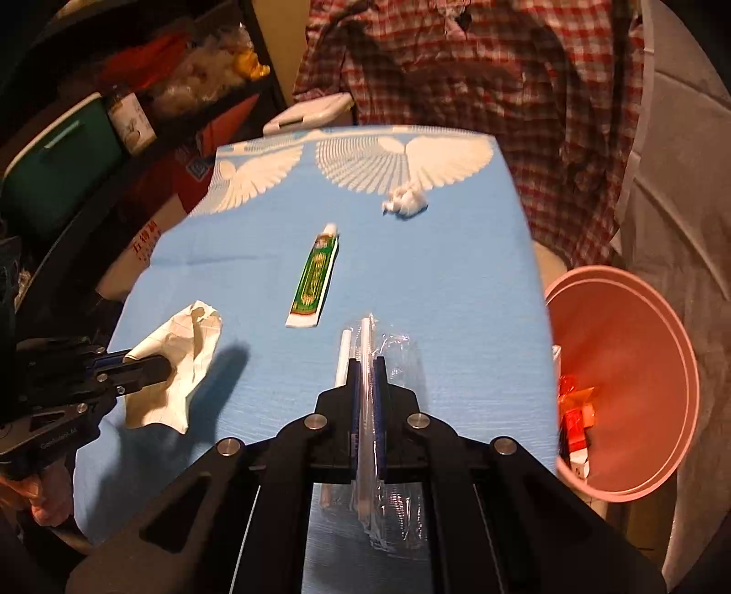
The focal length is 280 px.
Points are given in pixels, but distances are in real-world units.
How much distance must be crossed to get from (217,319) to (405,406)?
14.2 centimetres

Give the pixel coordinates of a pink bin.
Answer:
(640,365)

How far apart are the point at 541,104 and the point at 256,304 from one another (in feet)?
1.957

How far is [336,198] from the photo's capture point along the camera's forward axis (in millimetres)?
323

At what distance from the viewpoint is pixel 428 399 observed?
0.507 ft

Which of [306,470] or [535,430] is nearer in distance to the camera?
[306,470]

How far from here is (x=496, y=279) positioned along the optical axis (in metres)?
0.196

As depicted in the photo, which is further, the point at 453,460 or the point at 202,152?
the point at 202,152

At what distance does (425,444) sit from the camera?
0.234ft

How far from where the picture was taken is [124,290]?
0.362 meters

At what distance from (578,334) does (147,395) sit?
465 millimetres

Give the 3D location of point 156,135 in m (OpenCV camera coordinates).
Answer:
(-0.433, -0.342, 0.385)

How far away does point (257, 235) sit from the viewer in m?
0.304

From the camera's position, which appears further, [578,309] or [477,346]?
[578,309]

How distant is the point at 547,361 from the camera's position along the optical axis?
0.149 meters

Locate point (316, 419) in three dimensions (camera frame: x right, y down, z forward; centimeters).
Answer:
(-1.5, 3.6, 7.9)

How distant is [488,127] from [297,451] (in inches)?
27.48

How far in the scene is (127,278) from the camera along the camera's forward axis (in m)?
0.365
